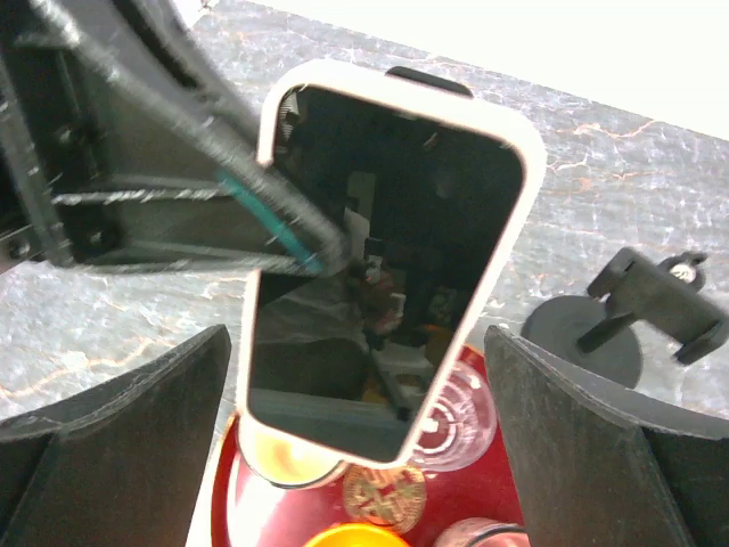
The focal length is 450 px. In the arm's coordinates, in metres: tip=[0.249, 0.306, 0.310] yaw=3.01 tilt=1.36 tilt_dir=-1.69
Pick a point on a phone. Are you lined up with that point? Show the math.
Phone: pixel (387, 251)
Spot straight below the gripper: (358, 345)
Offset right in the picture: about 0.012 m
Offset up in the picture: about 0.019 m
Picture right, in the arm's axes = (cos(yaw), sin(yaw)) = (cos(3.01), sin(3.01)) = (-0.991, 0.131)
Picture up, in the arm's axes = (-sin(yaw), cos(yaw)) = (-0.131, -0.991)
Move = offset right * picture right + offset up * picture up = 0.012 * (-0.991, 0.131) + 0.019 * (-0.131, -0.991) = (-0.014, -0.017) m
Goal = tip + move = (0.249, 0.306) + (-0.014, -0.017) = (0.235, 0.289) m
Distance to move = sqrt((-0.014)^2 + (-0.017)^2) = 0.022 m
Lined up (within 0.02 m)? 0.022 >= 0.02, so no
